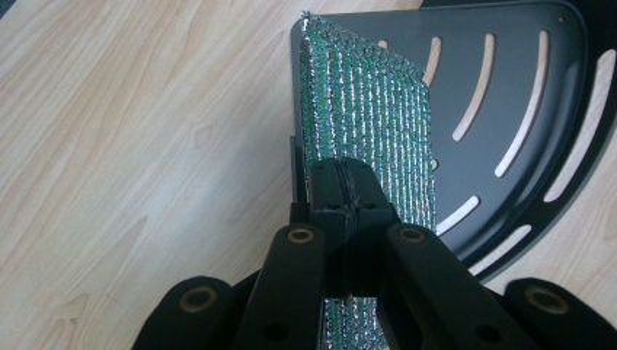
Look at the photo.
**Give me the range from the camera to the surface at (195, 38). (in cm)**
24.6

**Give me the range from the camera to the green glittery scouring cloth near (367, 137). (in cm)**
14.5

**Give me the range from the camera to the surface at (242, 200). (in cm)**
23.5

**Give me the range from the camera to the surface at (315, 254). (in cm)**
6.8

